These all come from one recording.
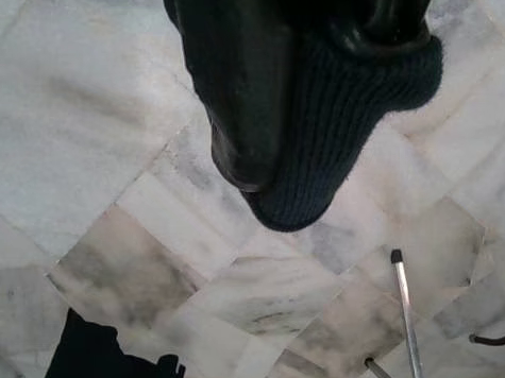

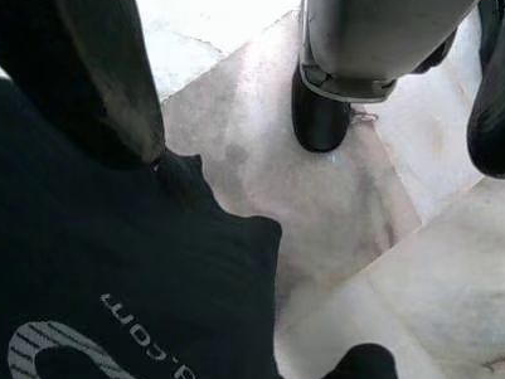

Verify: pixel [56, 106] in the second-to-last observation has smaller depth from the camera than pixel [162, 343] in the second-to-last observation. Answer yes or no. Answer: yes
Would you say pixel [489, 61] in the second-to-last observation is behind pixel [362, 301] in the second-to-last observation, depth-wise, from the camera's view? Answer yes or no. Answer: no
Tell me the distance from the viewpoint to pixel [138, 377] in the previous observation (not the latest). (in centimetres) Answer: It's about 96.0 cm away.
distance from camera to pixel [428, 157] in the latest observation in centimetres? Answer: About 59.2 cm from the camera.
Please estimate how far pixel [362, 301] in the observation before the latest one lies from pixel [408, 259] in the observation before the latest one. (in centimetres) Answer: Estimated: 16.9 cm.
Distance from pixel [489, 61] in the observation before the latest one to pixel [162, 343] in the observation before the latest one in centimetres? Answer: Roughly 99.1 cm.
